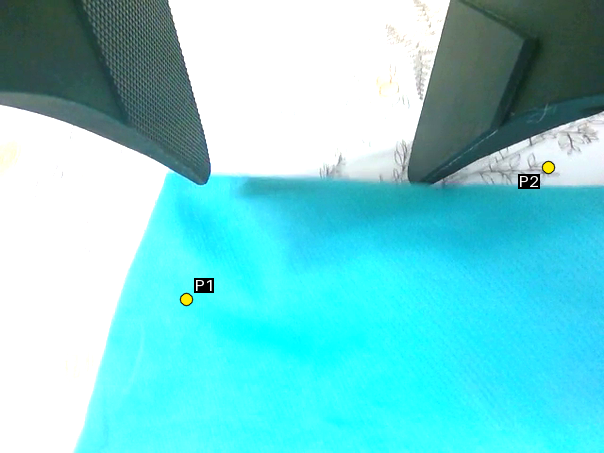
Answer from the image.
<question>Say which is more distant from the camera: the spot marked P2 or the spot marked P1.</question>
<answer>the spot marked P1</answer>
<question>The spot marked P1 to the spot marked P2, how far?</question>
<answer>16.0 cm</answer>
